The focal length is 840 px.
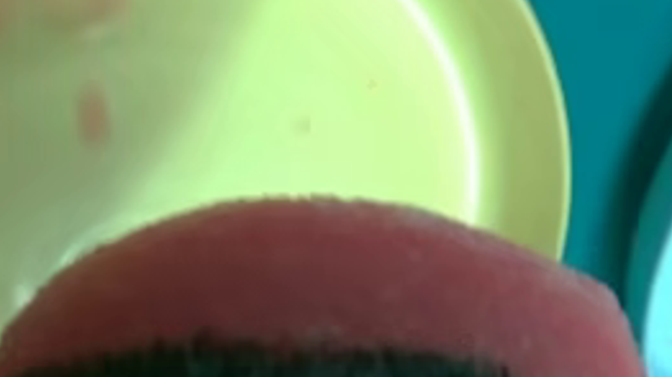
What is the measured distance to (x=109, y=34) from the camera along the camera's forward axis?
0.152m

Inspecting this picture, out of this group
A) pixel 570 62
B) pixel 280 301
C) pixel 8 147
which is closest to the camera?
pixel 280 301

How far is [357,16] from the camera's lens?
168 millimetres

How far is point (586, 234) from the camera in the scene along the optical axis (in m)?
0.223

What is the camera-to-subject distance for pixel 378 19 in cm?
17.0

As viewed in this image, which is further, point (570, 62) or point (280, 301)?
point (570, 62)

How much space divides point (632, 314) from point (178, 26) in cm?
14.9

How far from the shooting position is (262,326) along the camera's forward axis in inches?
2.53

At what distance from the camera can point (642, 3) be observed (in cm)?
19.6

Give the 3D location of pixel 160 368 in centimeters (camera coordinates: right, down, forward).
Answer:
(-1.4, 1.4, 6.3)

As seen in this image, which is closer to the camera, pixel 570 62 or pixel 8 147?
pixel 8 147

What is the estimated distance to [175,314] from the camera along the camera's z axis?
0.066 meters

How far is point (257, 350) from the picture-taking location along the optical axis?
0.207 feet

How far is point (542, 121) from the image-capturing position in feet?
0.584

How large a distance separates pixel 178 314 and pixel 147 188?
0.106 metres

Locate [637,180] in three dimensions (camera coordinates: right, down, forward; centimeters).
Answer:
(7.9, -0.1, 22.2)

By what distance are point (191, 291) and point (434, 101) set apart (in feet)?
0.406

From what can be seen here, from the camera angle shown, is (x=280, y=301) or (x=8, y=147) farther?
(x=8, y=147)

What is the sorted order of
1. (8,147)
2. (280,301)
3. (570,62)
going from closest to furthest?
(280,301) < (8,147) < (570,62)

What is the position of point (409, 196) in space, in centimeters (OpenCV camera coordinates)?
(1.7, 0.2, 19.3)

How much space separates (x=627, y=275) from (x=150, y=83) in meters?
0.146

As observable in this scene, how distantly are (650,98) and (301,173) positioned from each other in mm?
91

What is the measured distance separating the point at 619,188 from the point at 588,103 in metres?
0.030
